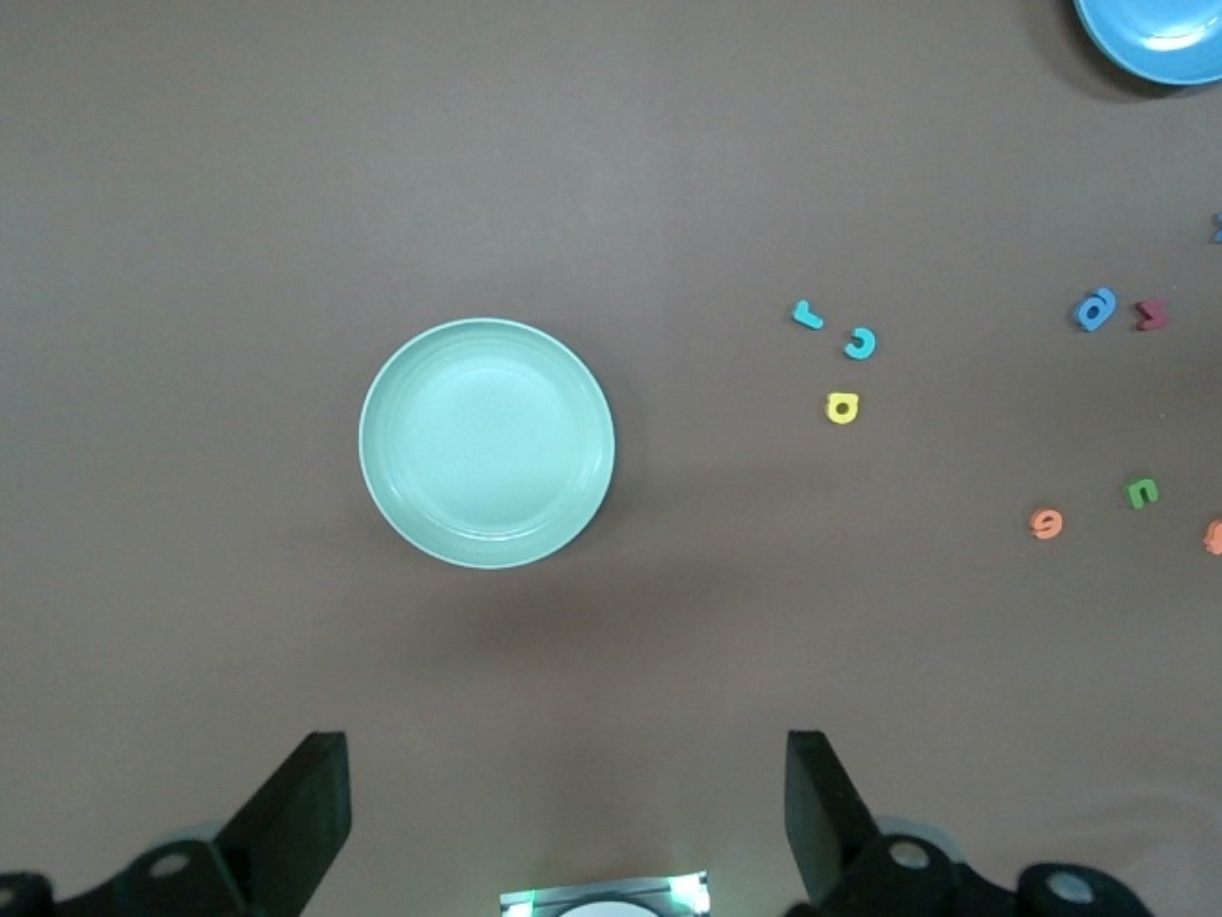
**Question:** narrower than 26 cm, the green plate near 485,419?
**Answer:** yes

